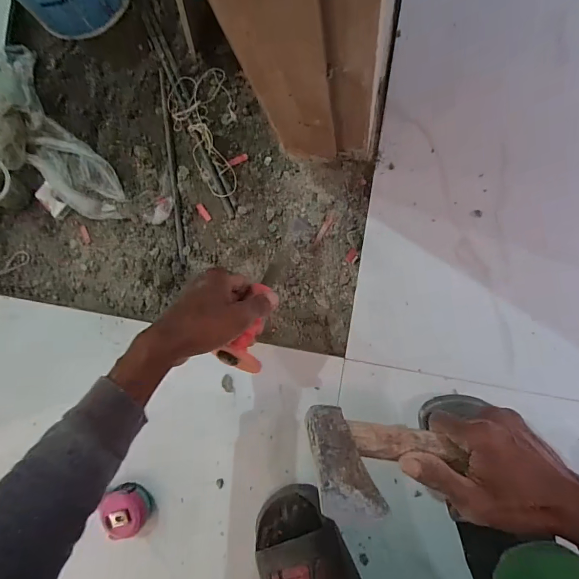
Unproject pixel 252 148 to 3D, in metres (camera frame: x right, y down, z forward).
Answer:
(-0.055, -0.210, 0.555)

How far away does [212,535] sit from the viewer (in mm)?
524

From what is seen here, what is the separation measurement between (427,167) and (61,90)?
0.57 m

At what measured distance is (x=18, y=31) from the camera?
59.0cm

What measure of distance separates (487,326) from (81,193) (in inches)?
23.95

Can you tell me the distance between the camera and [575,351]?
45.5 cm

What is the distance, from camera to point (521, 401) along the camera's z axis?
46.4 cm

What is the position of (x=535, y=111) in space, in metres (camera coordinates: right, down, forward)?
(0.298, -0.215, 0.450)

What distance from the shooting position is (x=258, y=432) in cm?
52.1

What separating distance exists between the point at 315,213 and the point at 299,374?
0.740 feet

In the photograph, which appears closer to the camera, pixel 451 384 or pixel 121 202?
pixel 451 384

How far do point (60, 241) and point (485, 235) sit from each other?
63.0 cm

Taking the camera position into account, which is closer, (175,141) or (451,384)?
(451,384)

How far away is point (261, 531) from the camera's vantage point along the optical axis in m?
0.49

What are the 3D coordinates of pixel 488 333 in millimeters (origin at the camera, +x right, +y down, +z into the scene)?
(253, 56, 472)

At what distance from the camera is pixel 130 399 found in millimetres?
308

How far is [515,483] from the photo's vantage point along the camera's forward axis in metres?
0.31

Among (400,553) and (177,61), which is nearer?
(400,553)

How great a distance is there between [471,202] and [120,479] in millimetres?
633

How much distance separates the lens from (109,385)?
299 millimetres

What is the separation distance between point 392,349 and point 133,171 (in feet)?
1.51
